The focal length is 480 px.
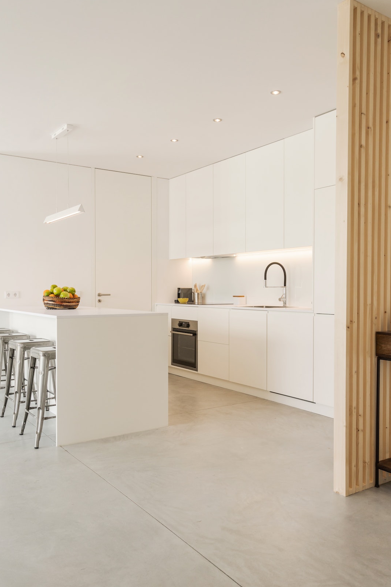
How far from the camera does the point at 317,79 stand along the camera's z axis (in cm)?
363

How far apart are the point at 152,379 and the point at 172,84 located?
7.73 ft

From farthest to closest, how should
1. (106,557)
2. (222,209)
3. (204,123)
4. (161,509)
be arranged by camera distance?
(222,209)
(204,123)
(161,509)
(106,557)

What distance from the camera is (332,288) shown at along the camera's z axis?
4.16 m

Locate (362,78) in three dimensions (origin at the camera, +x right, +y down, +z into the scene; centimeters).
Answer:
(94, -121, 271)

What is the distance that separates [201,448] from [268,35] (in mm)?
2794

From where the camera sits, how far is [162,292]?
270 inches

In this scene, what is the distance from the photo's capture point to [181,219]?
664cm

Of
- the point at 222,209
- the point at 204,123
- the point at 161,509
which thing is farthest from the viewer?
the point at 222,209

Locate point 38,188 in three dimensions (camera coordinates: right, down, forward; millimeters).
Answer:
(-1891, -1272, 5853)

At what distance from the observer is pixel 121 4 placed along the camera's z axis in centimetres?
270

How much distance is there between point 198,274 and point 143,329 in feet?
9.74

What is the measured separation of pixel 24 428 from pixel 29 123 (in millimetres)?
2822

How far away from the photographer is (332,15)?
2810 mm

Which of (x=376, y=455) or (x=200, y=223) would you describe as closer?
(x=376, y=455)

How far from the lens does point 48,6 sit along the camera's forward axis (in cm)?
273

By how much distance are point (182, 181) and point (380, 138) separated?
4.08 meters

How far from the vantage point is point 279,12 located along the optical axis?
9.12 feet

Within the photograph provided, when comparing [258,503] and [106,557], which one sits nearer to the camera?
[106,557]

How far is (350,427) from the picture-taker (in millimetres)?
2684

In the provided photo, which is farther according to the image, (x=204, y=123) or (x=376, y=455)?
(x=204, y=123)

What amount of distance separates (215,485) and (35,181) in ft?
14.5

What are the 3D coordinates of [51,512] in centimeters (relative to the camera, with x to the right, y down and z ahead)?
(-73, 111, 247)
